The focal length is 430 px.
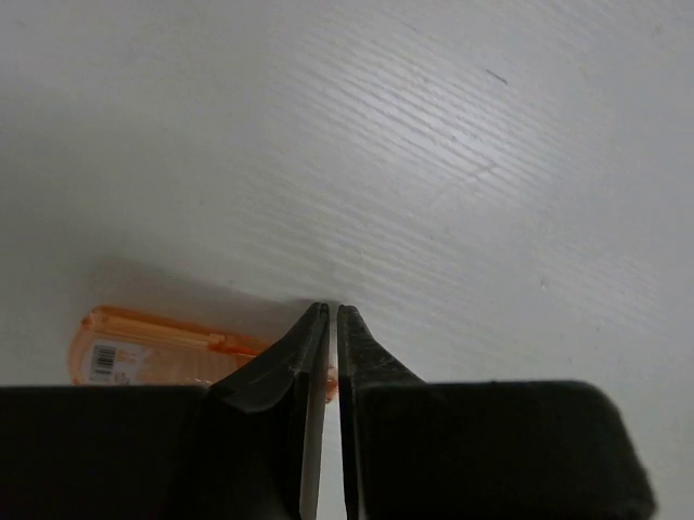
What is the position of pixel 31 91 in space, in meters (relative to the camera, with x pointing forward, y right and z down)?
(0.117, -0.089, -0.049)

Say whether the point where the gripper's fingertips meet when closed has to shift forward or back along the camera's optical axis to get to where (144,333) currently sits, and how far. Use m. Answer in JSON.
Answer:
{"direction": "back", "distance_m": 0.021}

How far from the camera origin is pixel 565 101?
15.5 centimetres

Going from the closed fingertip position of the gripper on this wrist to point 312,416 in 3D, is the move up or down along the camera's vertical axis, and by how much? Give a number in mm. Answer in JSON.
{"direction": "down", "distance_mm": 22}

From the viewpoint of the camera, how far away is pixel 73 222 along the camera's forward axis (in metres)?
0.127

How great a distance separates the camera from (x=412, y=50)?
0.138 m

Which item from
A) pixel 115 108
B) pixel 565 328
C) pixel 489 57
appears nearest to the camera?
pixel 115 108

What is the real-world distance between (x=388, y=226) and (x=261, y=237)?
1.74 inches

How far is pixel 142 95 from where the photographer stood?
0.123 meters

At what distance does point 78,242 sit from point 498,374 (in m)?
0.162

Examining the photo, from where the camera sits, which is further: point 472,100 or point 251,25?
point 472,100

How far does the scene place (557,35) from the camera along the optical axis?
148 mm

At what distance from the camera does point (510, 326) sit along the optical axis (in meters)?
0.173

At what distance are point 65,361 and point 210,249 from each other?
5.9cm

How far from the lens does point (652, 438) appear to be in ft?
0.689

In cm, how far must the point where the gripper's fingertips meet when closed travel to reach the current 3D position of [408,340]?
3.4

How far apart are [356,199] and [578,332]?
11.5cm

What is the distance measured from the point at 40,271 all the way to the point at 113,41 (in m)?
0.071

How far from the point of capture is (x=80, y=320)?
134mm

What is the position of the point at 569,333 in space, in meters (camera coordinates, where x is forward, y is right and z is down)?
(0.181, 0.095, 0.029)

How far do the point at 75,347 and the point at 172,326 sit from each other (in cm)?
2.9

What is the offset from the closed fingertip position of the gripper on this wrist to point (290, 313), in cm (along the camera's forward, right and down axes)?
(0.1, -1.5, 0.1)

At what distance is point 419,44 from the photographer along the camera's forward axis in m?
0.138

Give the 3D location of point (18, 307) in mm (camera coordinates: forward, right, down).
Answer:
(129, -102, 13)

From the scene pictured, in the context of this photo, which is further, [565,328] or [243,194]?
[565,328]

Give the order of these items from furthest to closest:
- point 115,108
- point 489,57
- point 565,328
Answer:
point 565,328, point 489,57, point 115,108

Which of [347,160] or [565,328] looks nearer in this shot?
[347,160]
